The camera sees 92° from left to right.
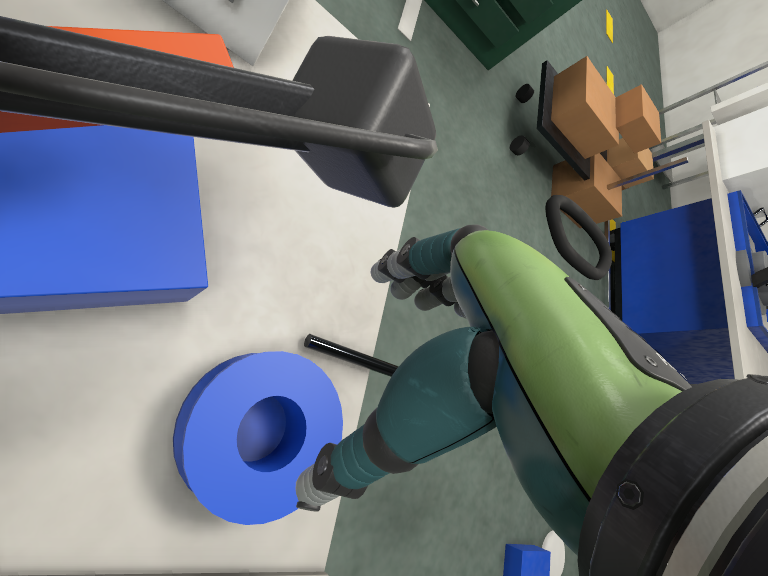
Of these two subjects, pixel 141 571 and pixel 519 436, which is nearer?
pixel 519 436

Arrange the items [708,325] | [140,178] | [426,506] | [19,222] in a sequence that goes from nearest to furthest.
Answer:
[19,222] → [140,178] → [426,506] → [708,325]

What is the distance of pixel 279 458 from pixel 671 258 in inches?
128.68

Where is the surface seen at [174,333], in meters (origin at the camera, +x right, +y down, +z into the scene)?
(-0.239, 0.052, 0.426)

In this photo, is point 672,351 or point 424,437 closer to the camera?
point 424,437

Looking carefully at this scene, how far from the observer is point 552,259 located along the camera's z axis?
8.955ft

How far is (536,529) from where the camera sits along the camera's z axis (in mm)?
2101

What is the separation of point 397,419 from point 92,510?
1.368 ft

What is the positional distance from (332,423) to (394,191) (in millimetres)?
431

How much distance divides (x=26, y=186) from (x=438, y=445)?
37.1 centimetres

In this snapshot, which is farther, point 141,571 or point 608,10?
point 608,10

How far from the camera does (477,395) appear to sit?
0.313 ft

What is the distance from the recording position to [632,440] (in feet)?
0.21

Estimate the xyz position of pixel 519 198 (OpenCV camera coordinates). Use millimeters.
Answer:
(939, -620, 2589)

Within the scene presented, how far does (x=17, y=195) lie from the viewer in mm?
288

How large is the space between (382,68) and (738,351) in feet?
9.38

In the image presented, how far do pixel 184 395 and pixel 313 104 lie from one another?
440mm

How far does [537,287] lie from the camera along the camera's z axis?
3.89 inches

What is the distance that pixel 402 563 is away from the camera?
1.54m

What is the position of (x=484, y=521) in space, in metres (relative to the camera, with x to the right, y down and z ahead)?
(0.501, 1.164, 1.863)

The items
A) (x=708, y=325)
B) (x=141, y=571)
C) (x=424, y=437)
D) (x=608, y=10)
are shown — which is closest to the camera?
(x=424, y=437)

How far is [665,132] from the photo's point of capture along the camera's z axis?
5377 millimetres

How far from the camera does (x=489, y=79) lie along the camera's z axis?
261.0 cm
